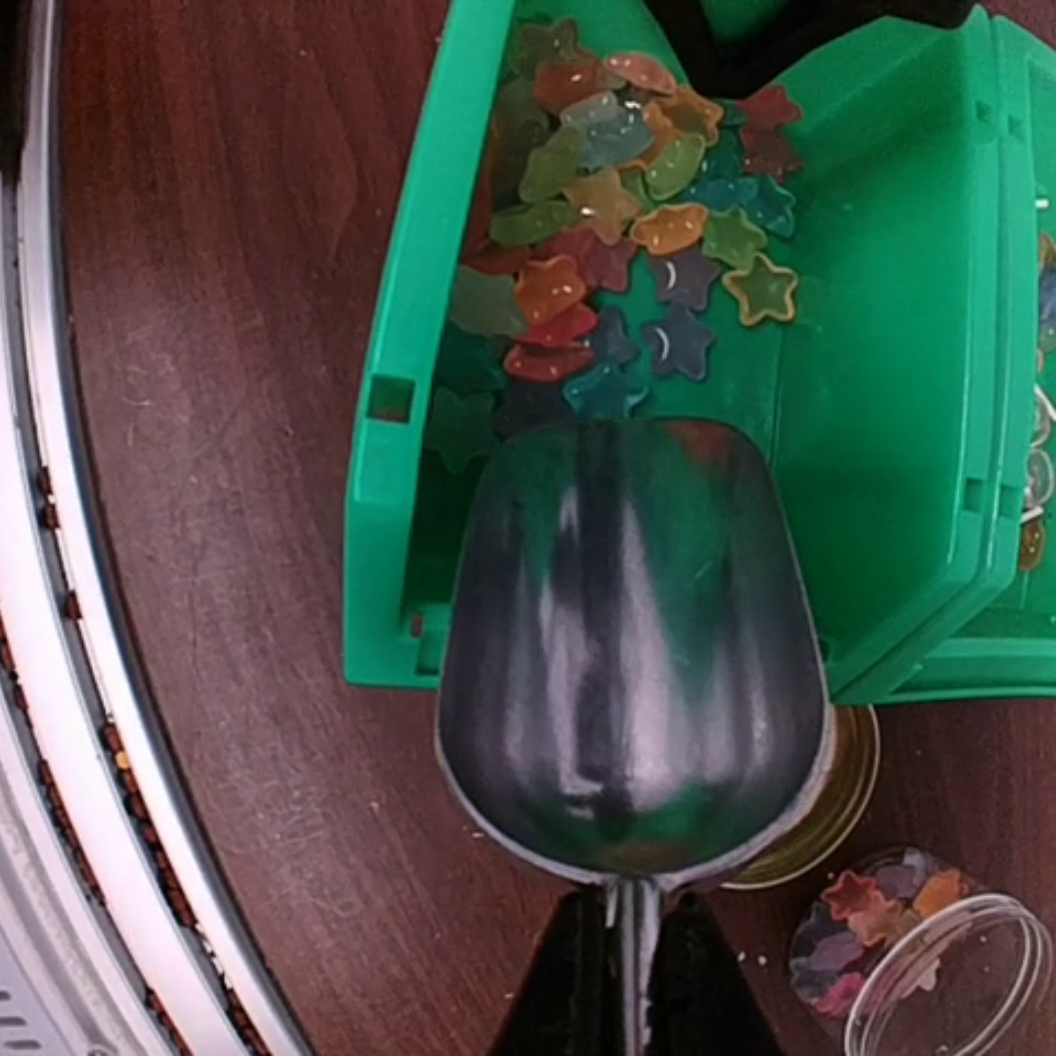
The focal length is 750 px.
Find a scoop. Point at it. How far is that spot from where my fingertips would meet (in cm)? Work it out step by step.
Where the fingertips would meet: at (635, 922), depth: about 9.2 cm
Scoop: at (632, 639), depth: about 10.6 cm
Forward = object depth - fingertip depth = 10.6 - 9.2 = 1.4 cm
Right of the fingertips: about 0.0 cm
Down from the fingertips: about -3.8 cm
Straight-line distance = sqrt(forward^2 + right^2 + down^2) = sqrt(1.4^2 + 0.0^2 + (-3.8)^2) = 4.0 cm
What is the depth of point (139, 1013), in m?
0.18
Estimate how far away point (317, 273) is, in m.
0.20
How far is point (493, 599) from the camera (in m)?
0.11
